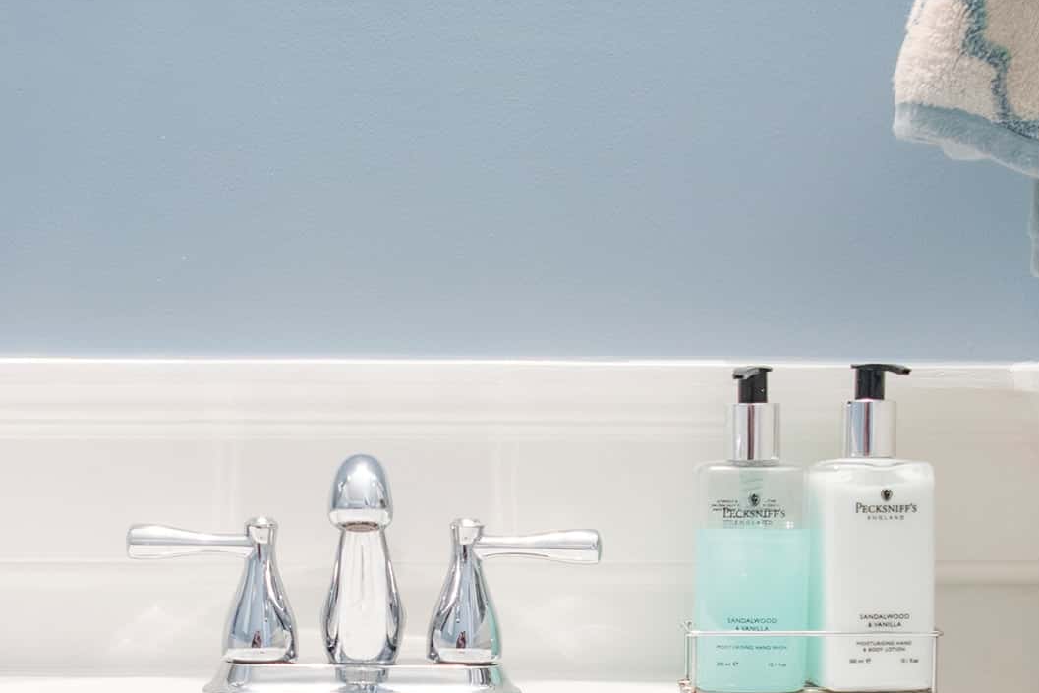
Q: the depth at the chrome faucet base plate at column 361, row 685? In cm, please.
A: Around 105.5 centimetres.
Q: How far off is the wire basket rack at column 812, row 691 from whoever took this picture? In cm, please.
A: I'd estimate 106.5 centimetres.
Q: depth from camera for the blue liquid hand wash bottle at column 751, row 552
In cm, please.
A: Estimated at 105.5 centimetres.
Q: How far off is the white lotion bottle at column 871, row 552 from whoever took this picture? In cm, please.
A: It's roughly 105.3 centimetres from the lens.
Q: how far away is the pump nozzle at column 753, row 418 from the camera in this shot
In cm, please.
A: About 105.7 centimetres from the camera.
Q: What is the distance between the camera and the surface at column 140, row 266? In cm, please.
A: 114.7 centimetres or so.
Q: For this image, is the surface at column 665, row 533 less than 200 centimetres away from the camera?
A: Yes.
